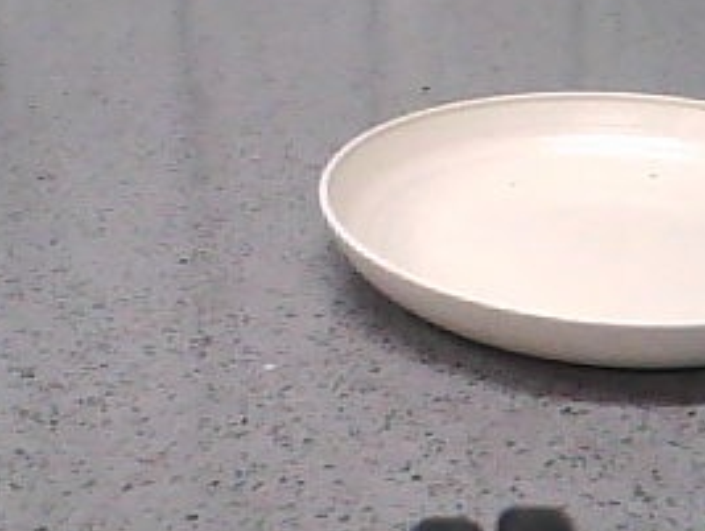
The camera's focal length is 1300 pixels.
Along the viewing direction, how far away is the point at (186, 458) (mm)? 337 millimetres
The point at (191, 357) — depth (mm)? 384 millimetres
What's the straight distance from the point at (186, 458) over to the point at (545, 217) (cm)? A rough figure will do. 17 centimetres
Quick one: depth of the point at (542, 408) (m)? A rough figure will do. 0.35 metres
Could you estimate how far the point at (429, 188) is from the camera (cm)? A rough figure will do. 46 centimetres
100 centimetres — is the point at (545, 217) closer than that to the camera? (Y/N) Y
